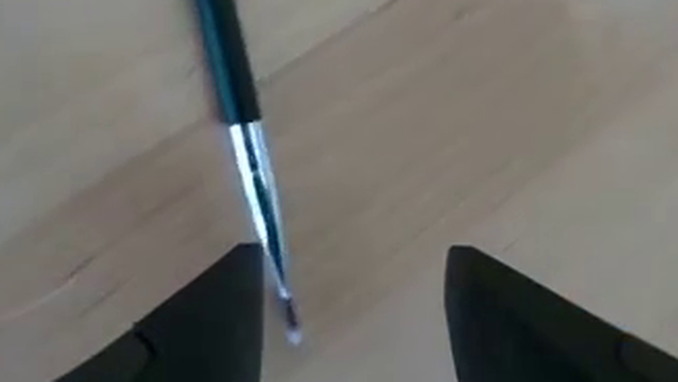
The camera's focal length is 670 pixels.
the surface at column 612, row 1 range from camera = 145 mm
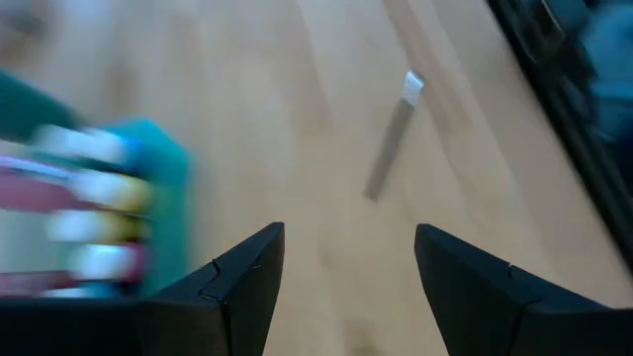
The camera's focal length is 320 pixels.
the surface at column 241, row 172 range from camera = 344 mm
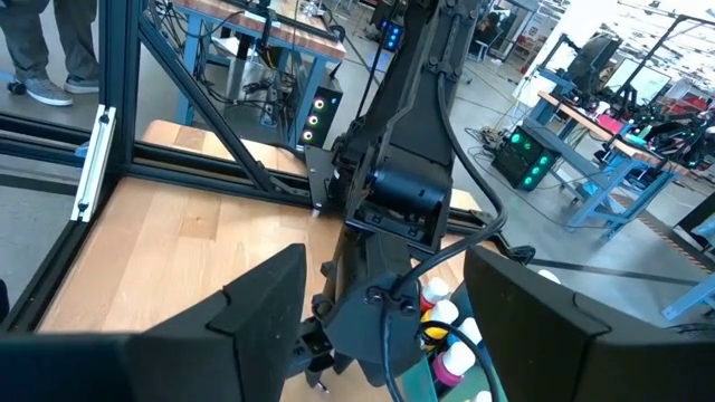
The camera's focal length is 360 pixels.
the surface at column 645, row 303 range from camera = 2699 mm
